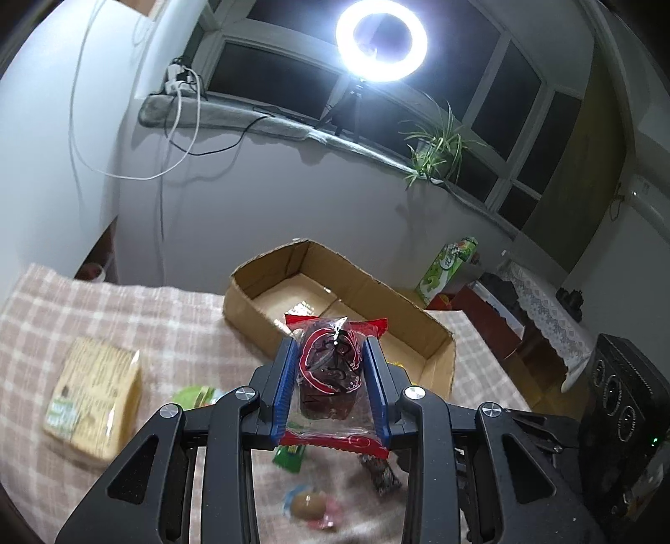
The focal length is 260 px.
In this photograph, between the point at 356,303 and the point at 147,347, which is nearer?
the point at 147,347

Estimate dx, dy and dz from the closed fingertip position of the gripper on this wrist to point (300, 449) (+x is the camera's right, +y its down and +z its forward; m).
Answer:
(-0.026, 0.115, 0.060)

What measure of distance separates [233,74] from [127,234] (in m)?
0.956

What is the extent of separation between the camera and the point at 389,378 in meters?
0.089

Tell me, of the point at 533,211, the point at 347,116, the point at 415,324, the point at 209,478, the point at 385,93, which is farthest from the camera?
the point at 385,93

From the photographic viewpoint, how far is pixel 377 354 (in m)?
0.104

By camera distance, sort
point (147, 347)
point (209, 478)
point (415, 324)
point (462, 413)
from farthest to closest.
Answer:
1. point (415, 324)
2. point (147, 347)
3. point (462, 413)
4. point (209, 478)

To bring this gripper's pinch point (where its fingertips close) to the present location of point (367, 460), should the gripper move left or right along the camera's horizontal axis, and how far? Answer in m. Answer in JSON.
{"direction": "right", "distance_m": 0.036}

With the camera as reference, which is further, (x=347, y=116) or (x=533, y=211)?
(x=533, y=211)

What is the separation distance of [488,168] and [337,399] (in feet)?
7.167

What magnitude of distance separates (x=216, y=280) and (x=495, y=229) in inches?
44.32

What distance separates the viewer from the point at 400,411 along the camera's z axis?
0.075 meters

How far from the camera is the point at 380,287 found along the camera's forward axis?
0.353m

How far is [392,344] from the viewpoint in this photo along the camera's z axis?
0.348m

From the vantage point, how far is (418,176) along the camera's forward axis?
2.103 ft

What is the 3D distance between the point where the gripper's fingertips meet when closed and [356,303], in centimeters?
24.7

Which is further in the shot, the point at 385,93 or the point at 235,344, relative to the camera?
the point at 385,93

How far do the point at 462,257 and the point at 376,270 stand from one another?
1.083 feet

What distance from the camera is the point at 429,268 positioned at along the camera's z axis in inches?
39.04

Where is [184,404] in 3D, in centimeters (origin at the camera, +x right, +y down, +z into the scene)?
(-12.2, 10.5, 17.1)

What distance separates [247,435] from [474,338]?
50.7 cm

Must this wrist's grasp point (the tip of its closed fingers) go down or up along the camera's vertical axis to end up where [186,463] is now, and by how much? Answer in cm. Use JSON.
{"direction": "down", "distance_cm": 2.2}

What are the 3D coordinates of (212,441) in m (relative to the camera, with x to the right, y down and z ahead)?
(-0.032, 0.044, 0.054)

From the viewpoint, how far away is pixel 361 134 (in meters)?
1.283

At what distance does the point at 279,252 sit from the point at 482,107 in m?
1.872

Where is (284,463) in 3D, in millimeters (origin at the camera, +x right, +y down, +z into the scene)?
(-38, 157, 175)

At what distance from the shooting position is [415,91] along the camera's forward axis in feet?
3.766
